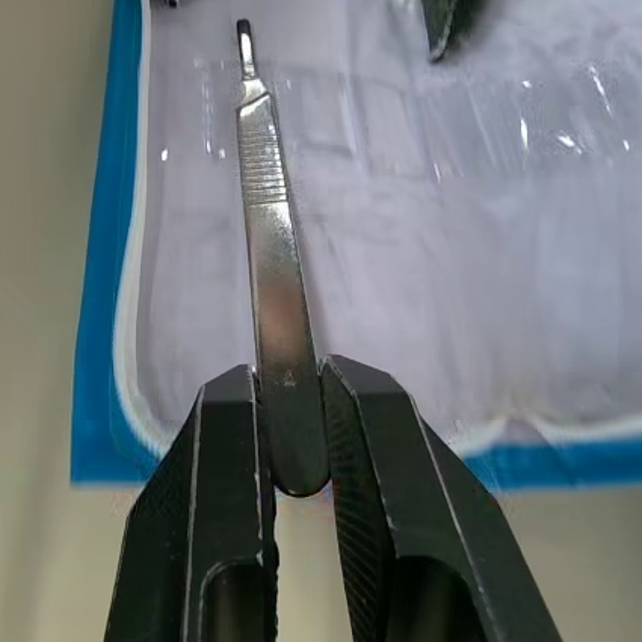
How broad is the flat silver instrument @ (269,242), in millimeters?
10 millimeters.
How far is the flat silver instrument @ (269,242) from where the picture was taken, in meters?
0.122 meters.
